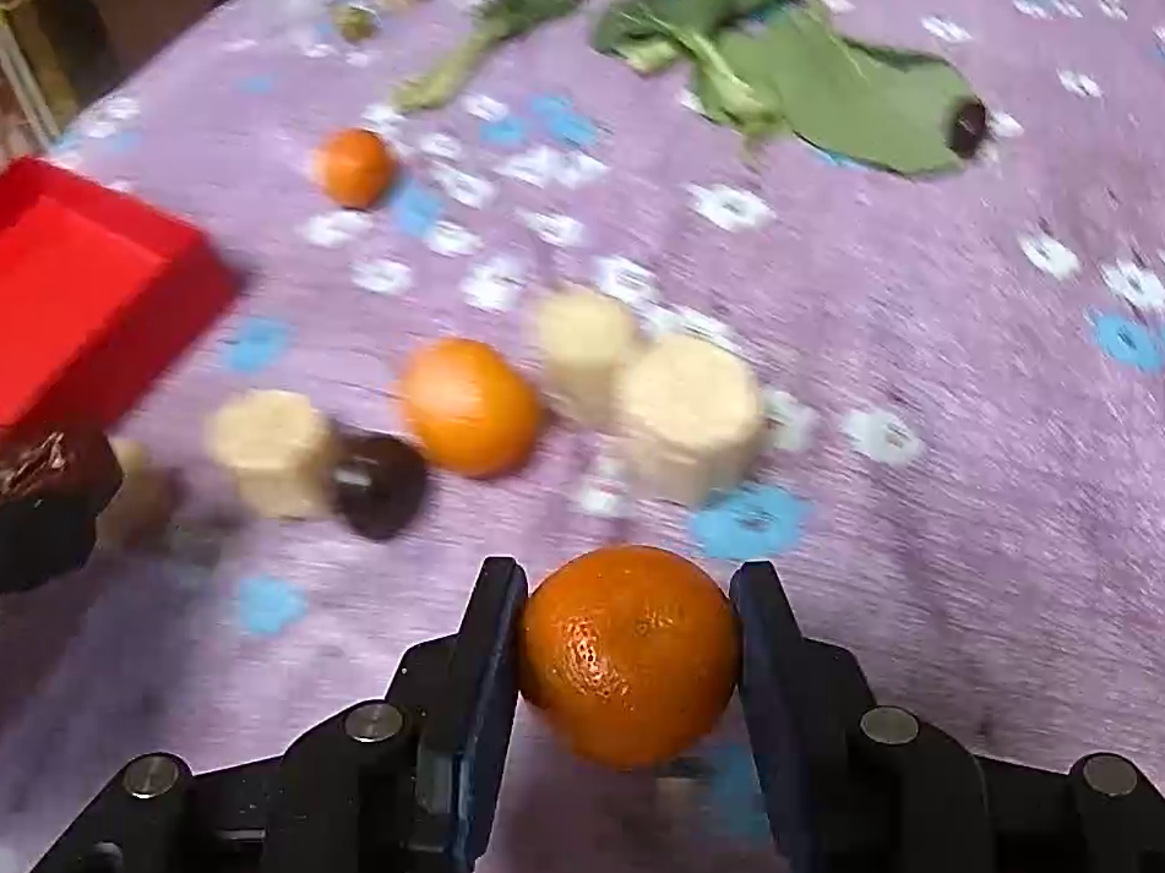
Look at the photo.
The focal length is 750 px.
* **the beige chunk at x=690, y=398 width estimate:** 3.3 cm
* **sensor-to-beige chunk at x=690, y=398 distance:** 17.1 cm
* **foreground pick, the dark fruit at x=376, y=476 vs the orange fruit at x=629, y=664:** the orange fruit
